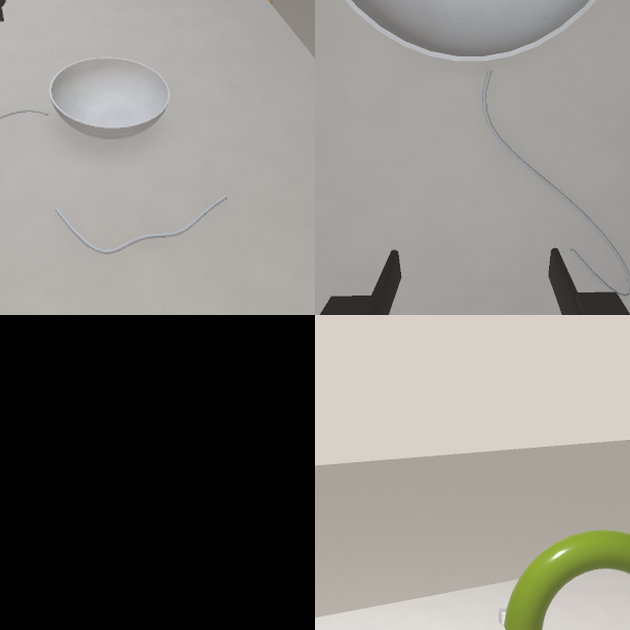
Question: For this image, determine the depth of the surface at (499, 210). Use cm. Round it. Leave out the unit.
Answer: 27

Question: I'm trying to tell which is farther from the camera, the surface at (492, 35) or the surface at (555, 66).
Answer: surface at (555, 66)

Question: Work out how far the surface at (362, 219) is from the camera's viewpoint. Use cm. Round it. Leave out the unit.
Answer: 28

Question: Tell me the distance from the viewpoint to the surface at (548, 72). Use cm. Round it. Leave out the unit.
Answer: 22

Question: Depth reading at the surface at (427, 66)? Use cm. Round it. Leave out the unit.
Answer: 23

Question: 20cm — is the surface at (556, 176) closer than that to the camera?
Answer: No.

